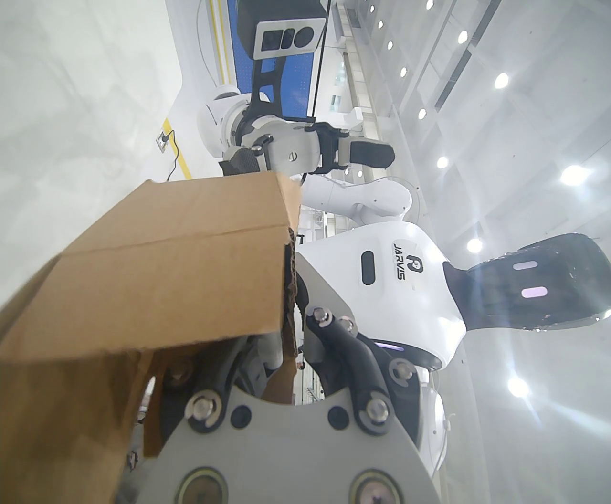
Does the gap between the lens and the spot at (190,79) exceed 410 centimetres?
No.
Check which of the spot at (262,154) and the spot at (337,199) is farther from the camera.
spot at (337,199)
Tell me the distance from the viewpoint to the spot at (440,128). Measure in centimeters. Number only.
400.3
